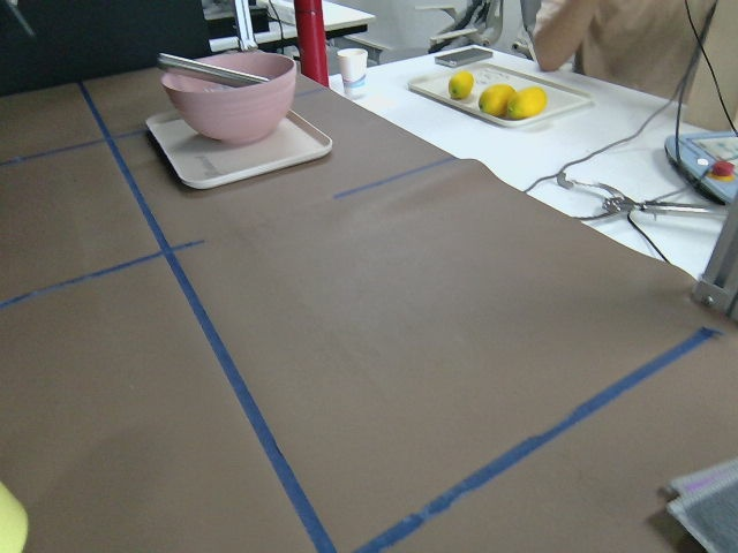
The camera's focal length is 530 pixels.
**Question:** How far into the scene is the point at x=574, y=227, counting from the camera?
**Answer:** 57.8 centimetres

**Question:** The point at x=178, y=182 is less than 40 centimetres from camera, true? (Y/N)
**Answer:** N

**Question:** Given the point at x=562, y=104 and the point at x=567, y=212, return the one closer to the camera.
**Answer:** the point at x=567, y=212

